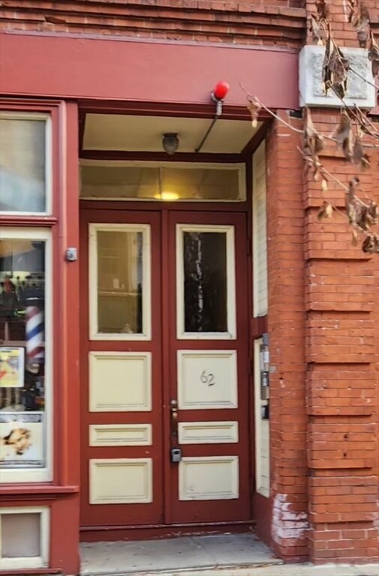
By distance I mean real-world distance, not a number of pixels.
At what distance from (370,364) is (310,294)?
73 centimetres

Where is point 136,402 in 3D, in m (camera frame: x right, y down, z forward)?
(-0.47, 1.00, 6.67)

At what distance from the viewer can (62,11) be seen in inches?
228

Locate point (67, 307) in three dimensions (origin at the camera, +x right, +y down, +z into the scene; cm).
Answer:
(-91, 14, 569)

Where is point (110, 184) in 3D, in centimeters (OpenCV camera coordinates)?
(-71, -94, 689)

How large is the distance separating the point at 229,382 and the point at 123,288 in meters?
1.28

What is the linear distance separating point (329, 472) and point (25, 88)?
146 inches

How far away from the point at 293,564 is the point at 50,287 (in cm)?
281

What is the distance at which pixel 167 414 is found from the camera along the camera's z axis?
6.70 m

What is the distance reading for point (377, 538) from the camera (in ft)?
19.2

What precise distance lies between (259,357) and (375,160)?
1.92 meters

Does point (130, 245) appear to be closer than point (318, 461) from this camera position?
No

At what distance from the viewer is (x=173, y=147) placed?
6.52 metres

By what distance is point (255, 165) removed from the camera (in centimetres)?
682

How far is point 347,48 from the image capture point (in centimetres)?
602

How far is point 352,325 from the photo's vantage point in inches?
233

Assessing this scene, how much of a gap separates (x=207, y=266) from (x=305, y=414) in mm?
1740

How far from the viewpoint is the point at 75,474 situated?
5.56 m

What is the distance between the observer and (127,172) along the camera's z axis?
22.7 ft
